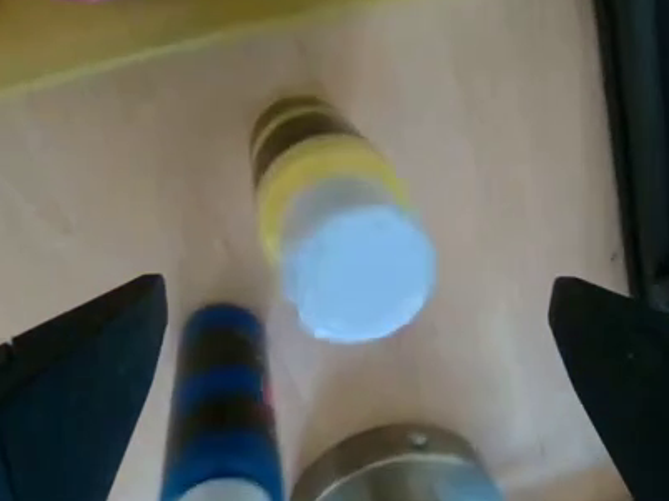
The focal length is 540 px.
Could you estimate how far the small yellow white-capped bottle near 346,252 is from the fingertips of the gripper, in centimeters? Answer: 2.0
